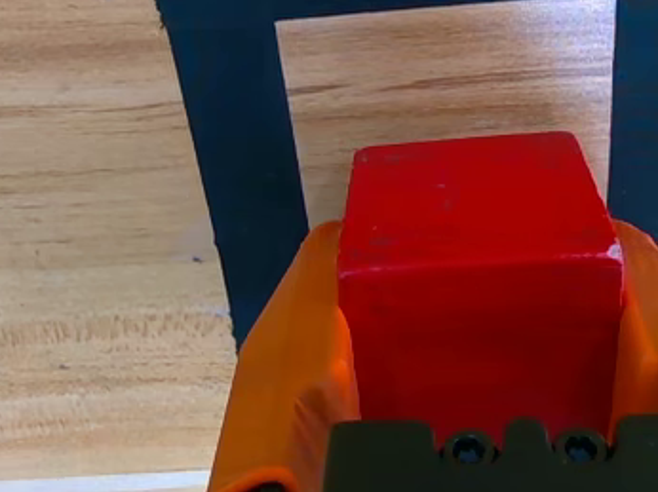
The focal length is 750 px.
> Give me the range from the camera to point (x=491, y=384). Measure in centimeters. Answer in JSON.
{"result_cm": 11.3}
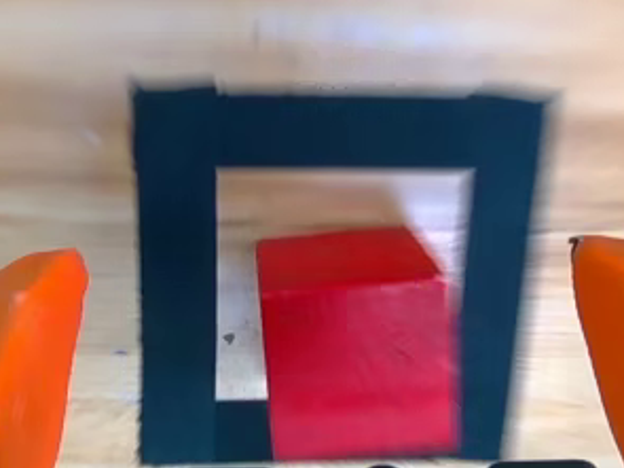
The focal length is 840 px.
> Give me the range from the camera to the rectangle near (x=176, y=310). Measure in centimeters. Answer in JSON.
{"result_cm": 21.5}
